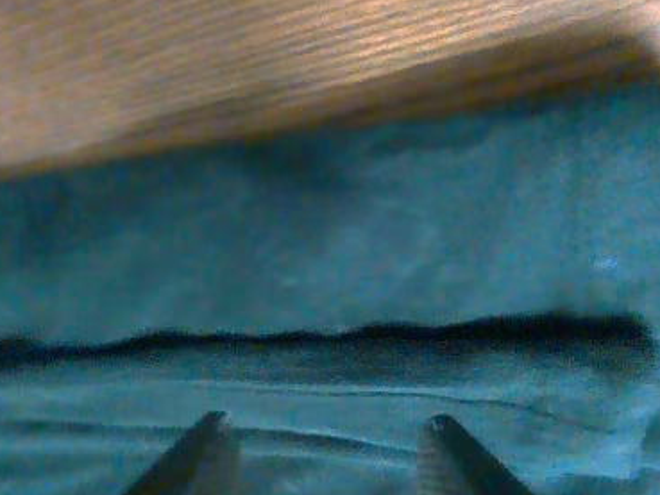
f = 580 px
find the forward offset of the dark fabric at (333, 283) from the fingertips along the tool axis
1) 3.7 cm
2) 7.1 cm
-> 2
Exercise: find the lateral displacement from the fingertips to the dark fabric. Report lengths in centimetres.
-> right: 0.2 cm
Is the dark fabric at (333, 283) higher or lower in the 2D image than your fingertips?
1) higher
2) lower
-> 1
